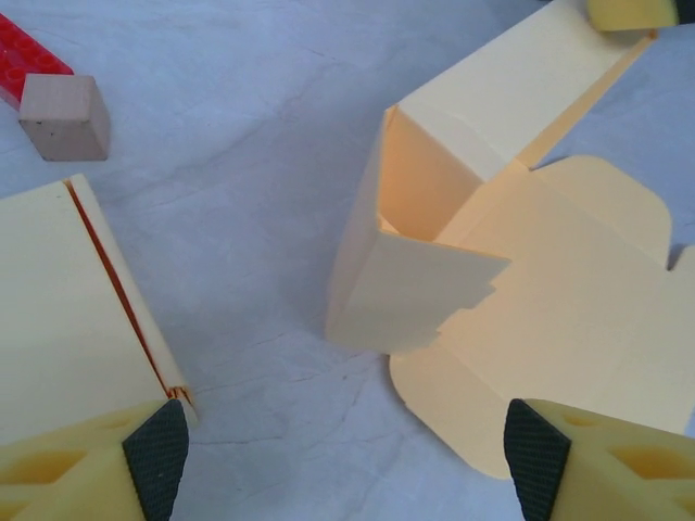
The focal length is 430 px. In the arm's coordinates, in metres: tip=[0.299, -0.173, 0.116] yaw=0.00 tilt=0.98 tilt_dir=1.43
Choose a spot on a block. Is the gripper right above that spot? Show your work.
Block: pixel (63, 114)
Where the gripper would land: (295, 460)
Error right in the picture ≈ -0.119 m
Error up in the picture ≈ 0.144 m
Picture right, in the arm's axes = (cos(yaw), sin(yaw)) = (cos(0.00), sin(0.00)) = (1.000, 0.000)
Picture up, in the arm's axes = (-sin(yaw), cos(yaw)) = (0.000, 1.000)
Move = error right * picture right + error up * picture up = -0.119 * (1.000, 0.000) + 0.144 * (0.000, 1.000) = (-0.119, 0.144) m
New position = tip + move = (0.299, -0.173) + (-0.119, 0.144) = (0.180, -0.029) m
Length of the move = sqrt((-0.119)^2 + 0.144^2) = 0.187 m
Lined up (within 0.02 m)? 0.187 >= 0.02, so no
